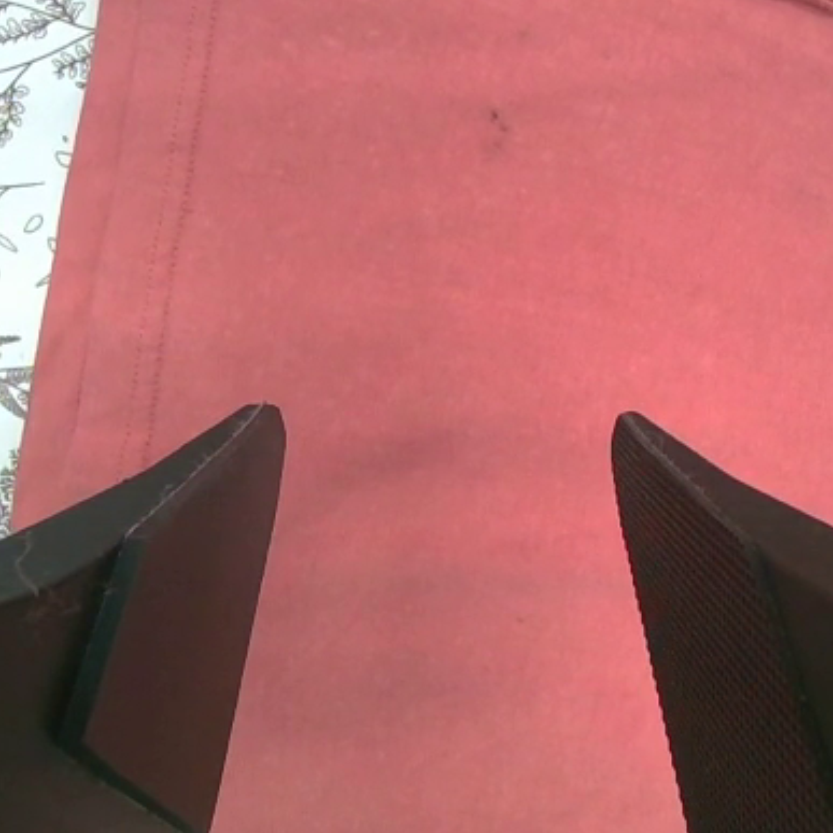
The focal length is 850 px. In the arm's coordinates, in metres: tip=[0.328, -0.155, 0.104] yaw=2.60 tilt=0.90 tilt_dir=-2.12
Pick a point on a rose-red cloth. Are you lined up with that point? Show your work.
Rose-red cloth: pixel (511, 125)
Spot straight below the gripper: (441, 401)
Offset right in the image ≈ 0.019 m
Offset up in the image ≈ 0.077 m
Image right, in the arm's axes = (cos(yaw), sin(yaw)) = (cos(2.60), sin(2.60)) = (-0.857, 0.516)
Image up, in the arm's axes = (-sin(yaw), cos(yaw)) = (-0.516, -0.857)
Move = offset right · image right + offset up · image up = 0.019 · (-0.857, 0.516) + 0.077 · (-0.516, -0.857) = (-0.056, -0.056) m
Target = tip + move = (0.328, -0.155) + (-0.056, -0.056) = (0.272, -0.211) m
Distance to move = √((-0.056)² + (-0.056)²) = 0.079 m
Lined up (within 0.02 m)? 0.079 ≥ 0.02, so no
